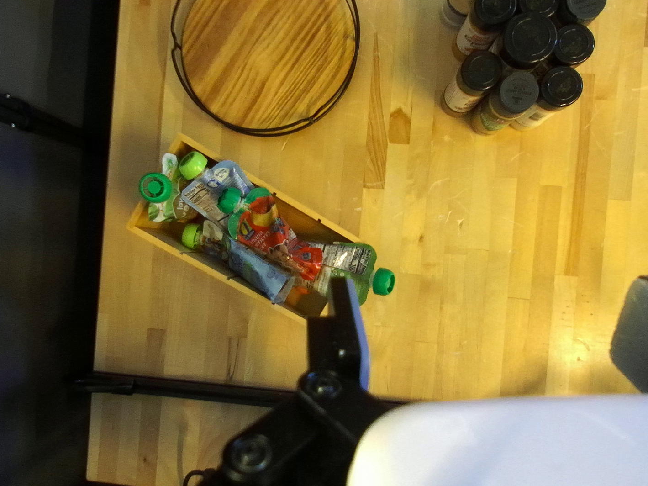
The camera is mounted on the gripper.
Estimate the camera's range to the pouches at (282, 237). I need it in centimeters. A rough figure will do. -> 55 centimeters
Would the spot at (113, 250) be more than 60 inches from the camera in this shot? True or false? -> false
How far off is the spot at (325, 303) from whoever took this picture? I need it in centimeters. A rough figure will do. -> 63 centimeters
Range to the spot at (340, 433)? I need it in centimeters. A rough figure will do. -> 10 centimeters
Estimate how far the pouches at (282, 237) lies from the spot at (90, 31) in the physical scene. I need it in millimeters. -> 624 millimeters
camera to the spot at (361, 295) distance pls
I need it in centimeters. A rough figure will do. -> 58 centimeters
